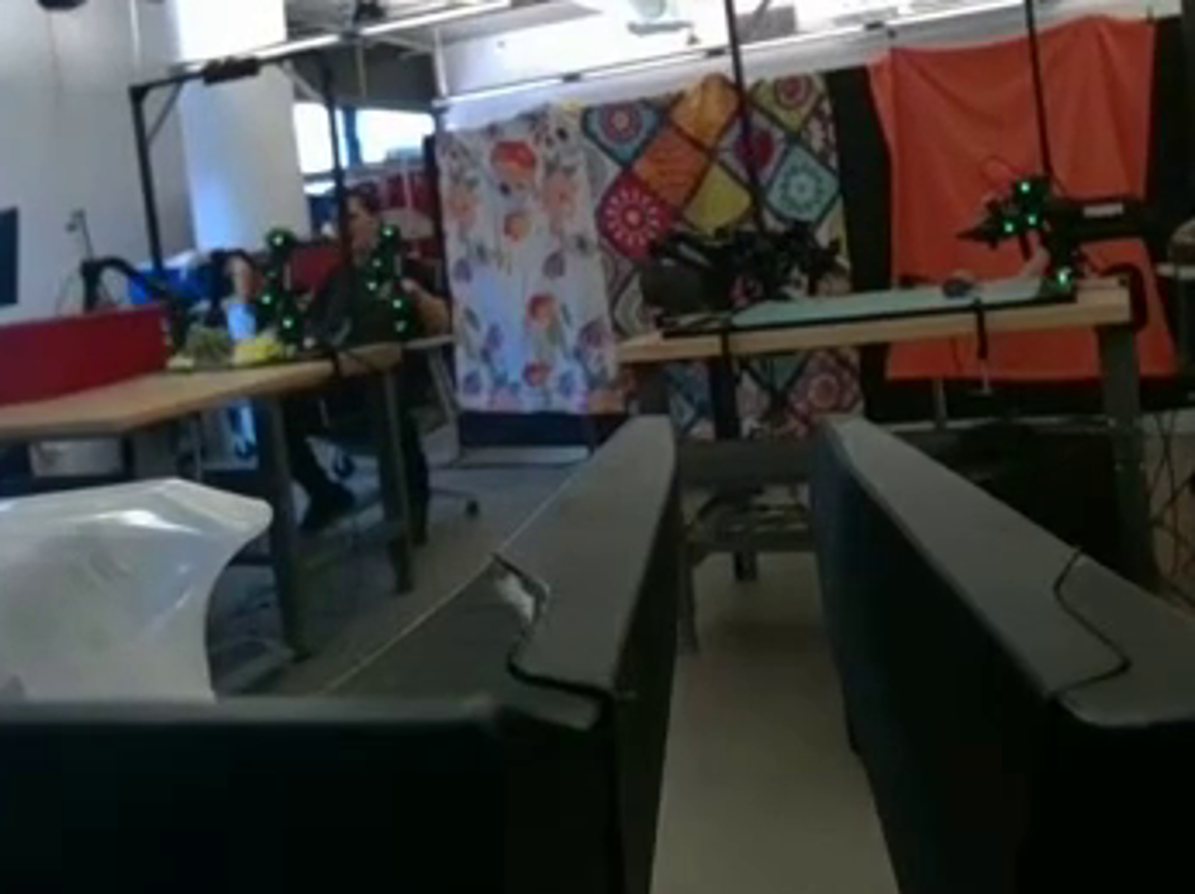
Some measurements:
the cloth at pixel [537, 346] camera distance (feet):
17.3
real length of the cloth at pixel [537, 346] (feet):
4.4
